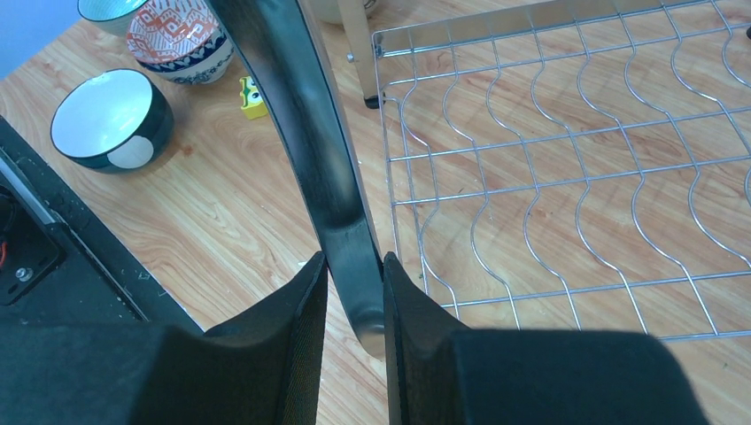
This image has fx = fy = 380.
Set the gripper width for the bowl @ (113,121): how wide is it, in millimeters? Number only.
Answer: 104
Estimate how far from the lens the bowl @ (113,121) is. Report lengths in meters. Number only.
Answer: 0.393
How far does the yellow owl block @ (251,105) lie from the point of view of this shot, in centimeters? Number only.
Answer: 41.1
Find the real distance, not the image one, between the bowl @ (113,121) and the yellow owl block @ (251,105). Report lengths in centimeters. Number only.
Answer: 14.2
